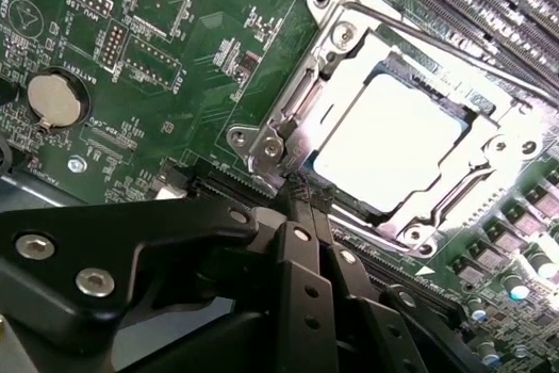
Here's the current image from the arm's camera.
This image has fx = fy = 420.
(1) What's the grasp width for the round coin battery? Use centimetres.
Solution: 2.2
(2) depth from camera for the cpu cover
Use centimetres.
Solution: 14.5
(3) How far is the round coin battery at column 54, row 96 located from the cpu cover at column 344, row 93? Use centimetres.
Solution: 10.6
